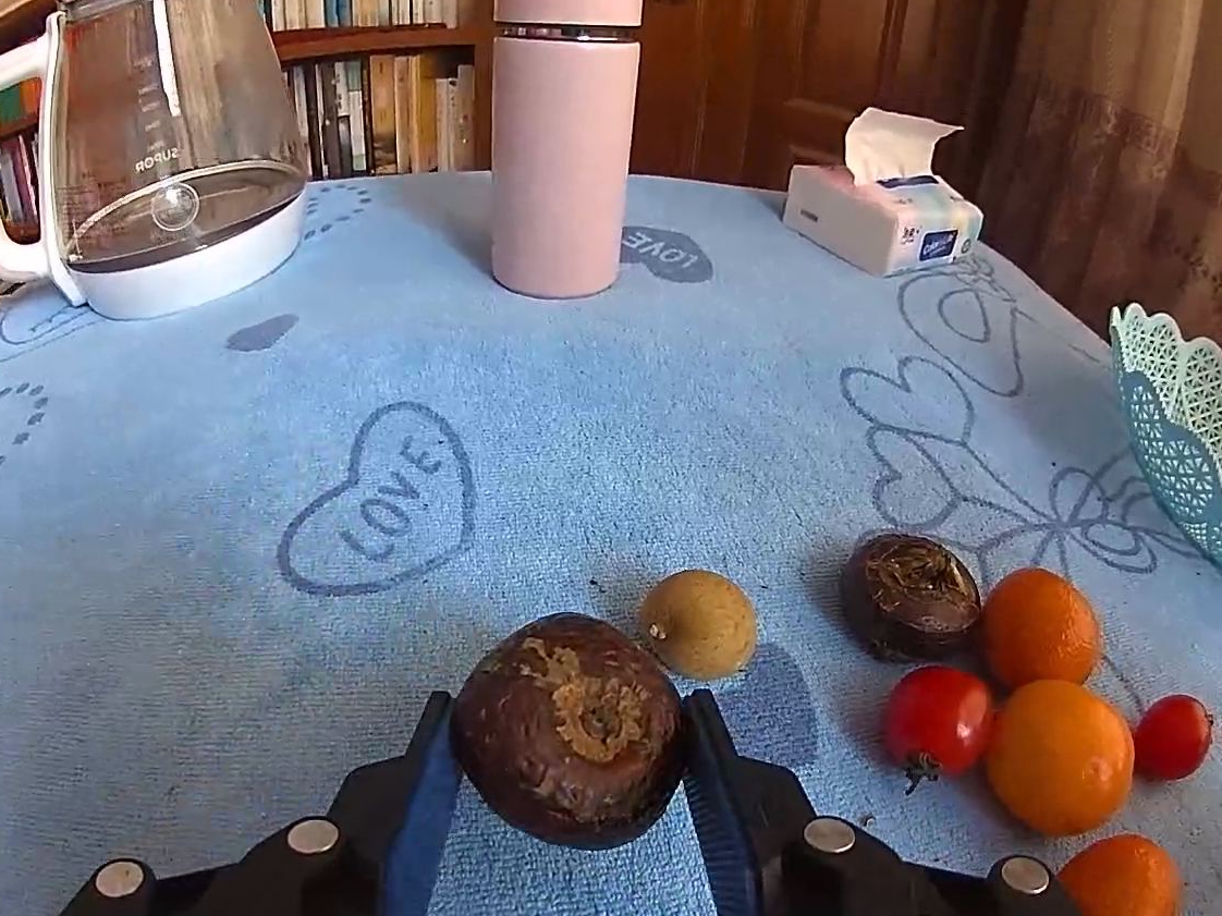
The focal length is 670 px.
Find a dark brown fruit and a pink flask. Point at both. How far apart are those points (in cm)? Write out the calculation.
Dark brown fruit: at (567, 720), depth ≈ 10.7 cm
Pink flask: at (567, 16), depth ≈ 20.8 cm
Offset in the image plane ≈ 23.7 cm
Depth offset = 20.8 - 10.7 = 10.1 cm
Total distance = sqrt(offset in the image plane^2 + depth offset^2) = sqrt(23.7^2 + 10.1^2) = 25.8 cm
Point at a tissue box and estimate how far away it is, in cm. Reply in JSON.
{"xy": [901, 223], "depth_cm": 34.1}
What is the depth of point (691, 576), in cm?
15.9
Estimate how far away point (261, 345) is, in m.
0.26
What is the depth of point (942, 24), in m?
0.78
